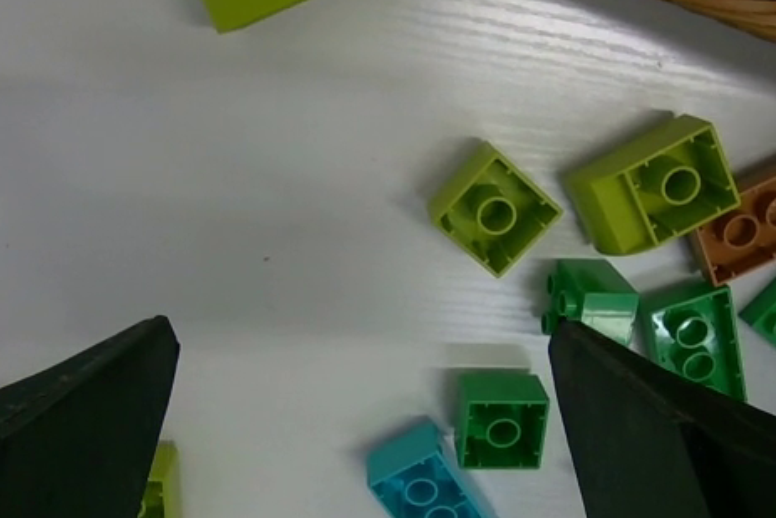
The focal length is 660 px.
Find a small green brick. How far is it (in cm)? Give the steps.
Pixel: (490, 207)
Endpoints: (461, 245), (524, 176)
Apparent size = √((524 − 461)² + (245 − 176)²) = 93 px
True size ≈ 3.1 cm
Distance from the camera = focal length × true size ÷ apparent size = 660 × 3.1 ÷ 93 = 22.0 cm
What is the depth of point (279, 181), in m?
0.229
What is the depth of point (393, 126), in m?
0.224
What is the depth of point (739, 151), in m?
0.233
